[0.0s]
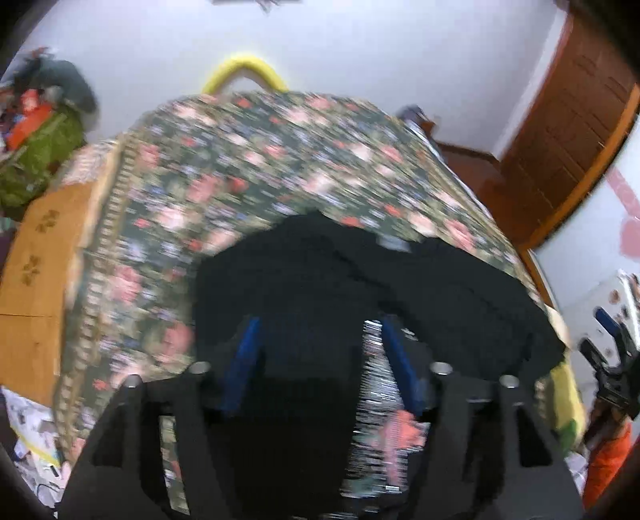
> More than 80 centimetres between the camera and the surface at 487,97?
Yes.
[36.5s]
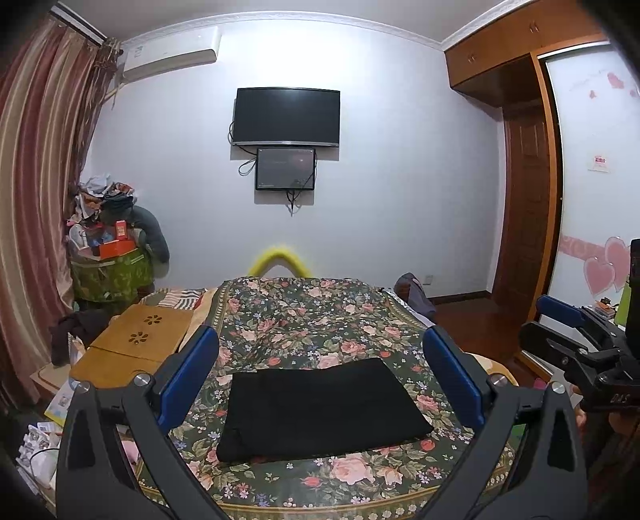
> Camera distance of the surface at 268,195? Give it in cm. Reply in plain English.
The z-distance from the camera to the surface at 268,195 is 166.1 centimetres.
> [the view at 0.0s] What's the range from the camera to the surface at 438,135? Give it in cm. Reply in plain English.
Looking through the camera, the surface at 438,135 is about 155.6 centimetres away.
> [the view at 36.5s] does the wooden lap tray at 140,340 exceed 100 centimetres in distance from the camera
No.
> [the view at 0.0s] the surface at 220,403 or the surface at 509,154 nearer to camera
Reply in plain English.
In the comparison between the surface at 220,403 and the surface at 509,154, the closer to the camera is the surface at 220,403.
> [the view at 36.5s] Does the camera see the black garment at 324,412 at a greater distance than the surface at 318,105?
No.
